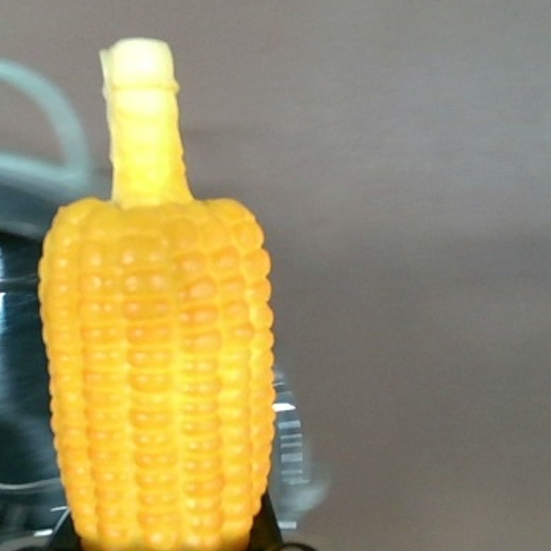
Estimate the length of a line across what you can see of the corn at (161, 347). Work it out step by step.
Actual span ≈ 4.2 cm
Opposite edges: (47, 350), (270, 346)
Span in the image = √((270 - 47)² + (350 - 346)²) = 223 px
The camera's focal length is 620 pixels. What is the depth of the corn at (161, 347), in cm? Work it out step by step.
Depth = focal length · actual span / span in the image = 620 · 4.2 / 223 = 11.7 cm
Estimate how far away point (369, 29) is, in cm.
31.9
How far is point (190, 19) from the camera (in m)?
0.318
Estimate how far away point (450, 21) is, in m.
0.319
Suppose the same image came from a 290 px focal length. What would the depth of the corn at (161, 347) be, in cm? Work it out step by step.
Depth = focal length · actual span / span in the image = 290 · 4.2 / 223 = 5.5 cm
